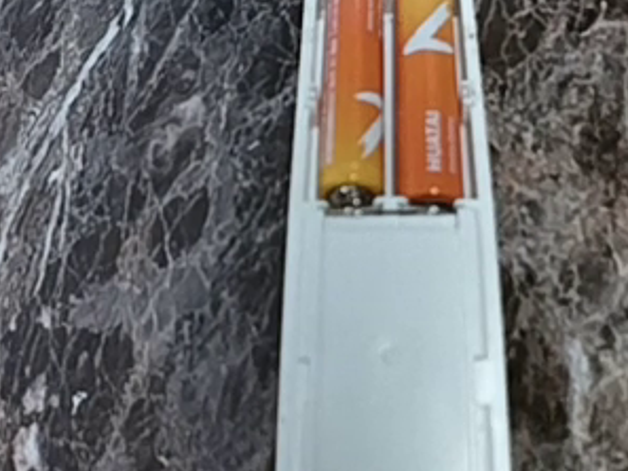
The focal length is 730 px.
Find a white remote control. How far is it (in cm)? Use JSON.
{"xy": [392, 423], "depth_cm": 8.5}
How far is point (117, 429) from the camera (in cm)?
14.6
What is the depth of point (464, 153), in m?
0.105
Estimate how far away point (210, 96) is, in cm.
16.8
